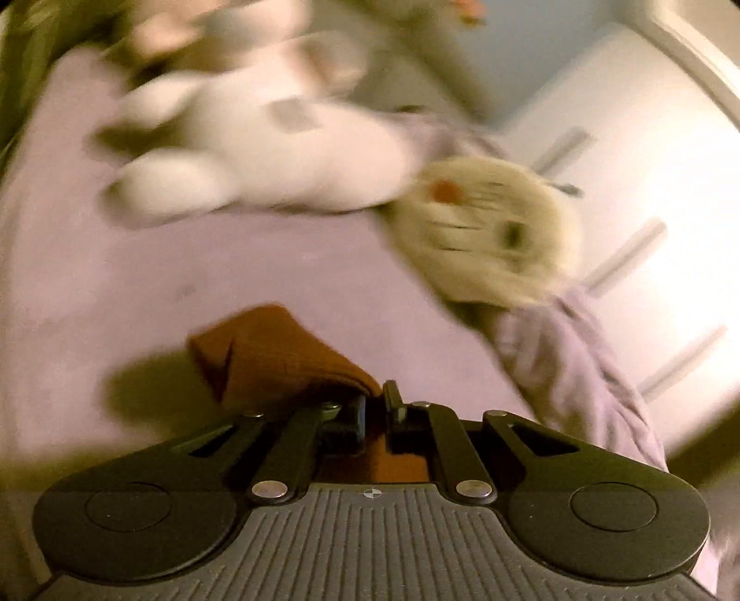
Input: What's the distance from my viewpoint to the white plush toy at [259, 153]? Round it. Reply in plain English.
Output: In this image, the depth of the white plush toy at [259, 153] is roughly 0.28 metres.
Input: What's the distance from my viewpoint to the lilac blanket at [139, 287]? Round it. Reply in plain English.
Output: In this image, the depth of the lilac blanket at [139, 287] is roughly 0.20 metres.
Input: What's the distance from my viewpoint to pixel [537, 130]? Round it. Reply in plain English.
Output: In this image, the depth of pixel [537, 130] is roughly 2.00 metres.
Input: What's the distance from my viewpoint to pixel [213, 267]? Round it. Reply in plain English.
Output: In this image, the depth of pixel [213, 267] is roughly 0.26 metres.
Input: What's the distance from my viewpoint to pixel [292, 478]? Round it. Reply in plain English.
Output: In this image, the depth of pixel [292, 478] is roughly 0.06 metres.
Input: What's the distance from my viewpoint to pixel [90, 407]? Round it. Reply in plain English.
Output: In this image, the depth of pixel [90, 407] is roughly 0.14 metres.
